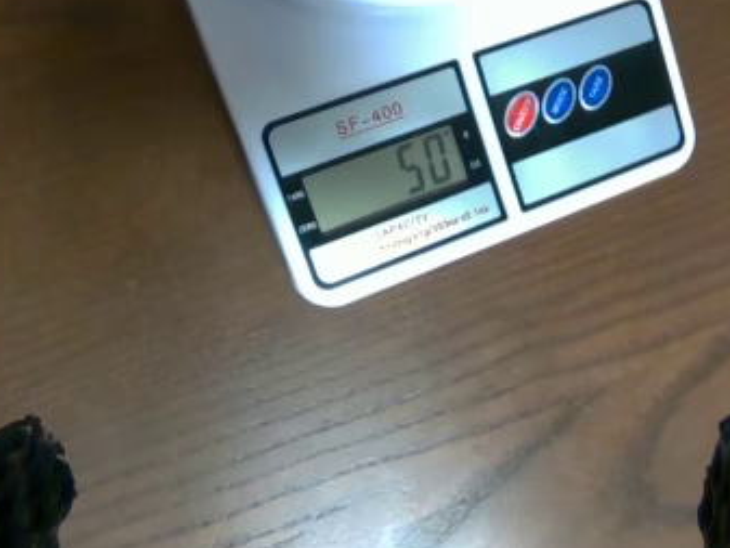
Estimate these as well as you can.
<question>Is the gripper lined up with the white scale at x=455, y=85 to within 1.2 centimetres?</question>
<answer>no</answer>
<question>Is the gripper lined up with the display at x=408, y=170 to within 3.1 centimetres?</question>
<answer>yes</answer>
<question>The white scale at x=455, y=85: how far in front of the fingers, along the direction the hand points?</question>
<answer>15.4 centimetres forward.</answer>
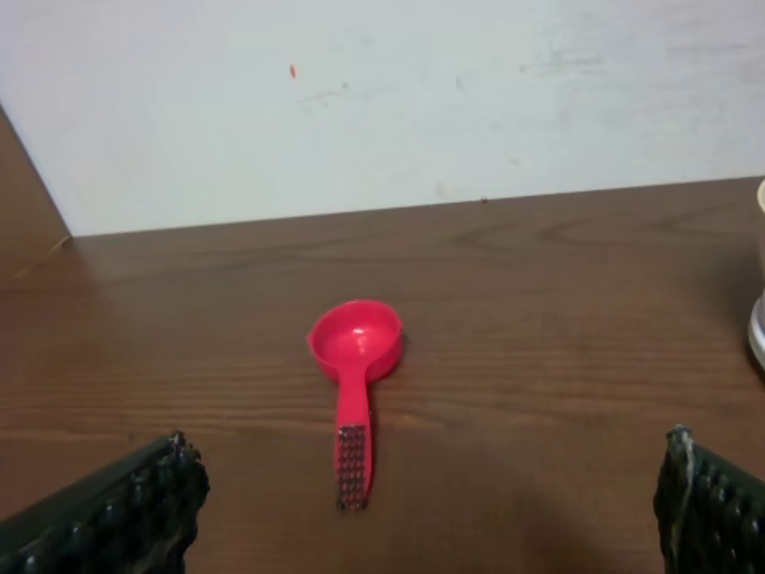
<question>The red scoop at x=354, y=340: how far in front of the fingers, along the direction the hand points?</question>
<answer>25.3 centimetres forward.</answer>
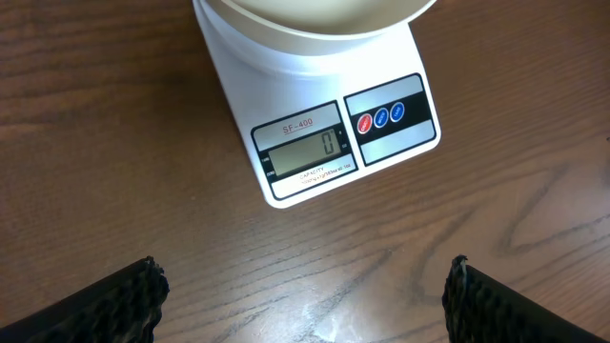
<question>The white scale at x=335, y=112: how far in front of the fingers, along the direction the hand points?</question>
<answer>15.4 centimetres forward.</answer>
